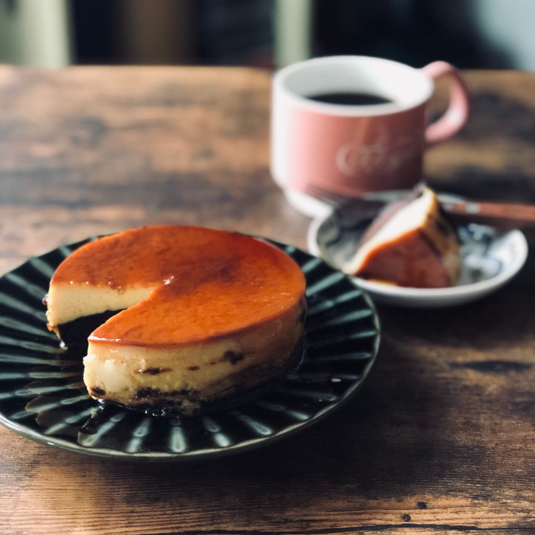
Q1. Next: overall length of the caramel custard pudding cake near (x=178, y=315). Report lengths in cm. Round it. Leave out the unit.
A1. 11

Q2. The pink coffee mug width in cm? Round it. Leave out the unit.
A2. 8

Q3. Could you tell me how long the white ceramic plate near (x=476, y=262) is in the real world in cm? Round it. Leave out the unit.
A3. 11

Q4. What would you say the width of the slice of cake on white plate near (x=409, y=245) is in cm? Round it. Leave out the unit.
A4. 6

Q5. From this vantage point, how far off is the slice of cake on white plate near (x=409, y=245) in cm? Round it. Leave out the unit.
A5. 52

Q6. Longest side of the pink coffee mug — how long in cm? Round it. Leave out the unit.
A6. 12

